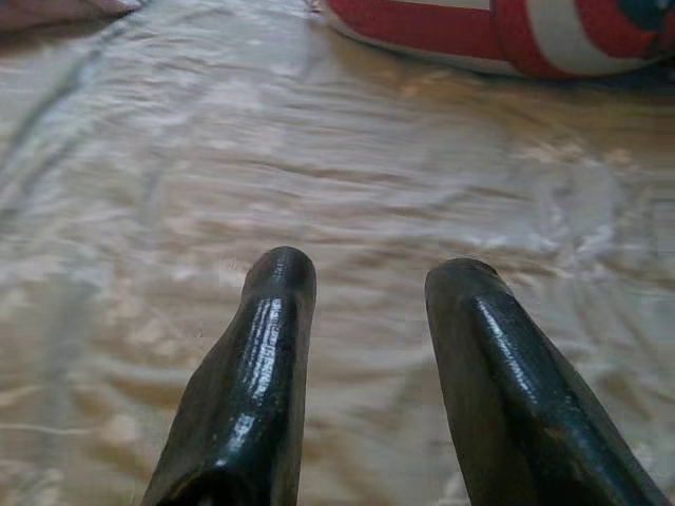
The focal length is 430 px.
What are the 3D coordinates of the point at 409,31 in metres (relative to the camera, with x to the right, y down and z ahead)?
(0.111, -0.337, 0.635)

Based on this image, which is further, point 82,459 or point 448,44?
point 448,44

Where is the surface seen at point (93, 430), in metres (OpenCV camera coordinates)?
(-0.155, 0.113, 0.268)

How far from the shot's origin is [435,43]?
2.111 feet

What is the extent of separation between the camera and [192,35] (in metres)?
0.649

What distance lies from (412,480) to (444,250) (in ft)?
0.704

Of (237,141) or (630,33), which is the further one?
(630,33)

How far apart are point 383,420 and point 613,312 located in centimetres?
25.4

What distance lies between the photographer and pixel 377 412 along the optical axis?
0.296m

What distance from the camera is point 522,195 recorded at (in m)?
0.497

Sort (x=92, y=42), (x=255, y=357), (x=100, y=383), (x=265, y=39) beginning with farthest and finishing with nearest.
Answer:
(x=265, y=39) > (x=92, y=42) > (x=100, y=383) > (x=255, y=357)

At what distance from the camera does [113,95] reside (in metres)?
0.517

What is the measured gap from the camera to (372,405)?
299mm

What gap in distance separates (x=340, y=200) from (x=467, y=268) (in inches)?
14.17

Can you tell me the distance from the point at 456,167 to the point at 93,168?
405 millimetres

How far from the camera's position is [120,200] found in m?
0.402

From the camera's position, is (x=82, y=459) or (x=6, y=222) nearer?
(x=82, y=459)

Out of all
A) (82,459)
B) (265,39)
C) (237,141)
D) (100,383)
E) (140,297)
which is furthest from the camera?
(265,39)

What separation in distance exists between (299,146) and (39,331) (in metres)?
0.321

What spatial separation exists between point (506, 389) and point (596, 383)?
0.343 m

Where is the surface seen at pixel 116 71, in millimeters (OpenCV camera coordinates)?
(-290, -240, 553)

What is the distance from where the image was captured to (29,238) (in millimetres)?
357

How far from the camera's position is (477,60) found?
65.8cm
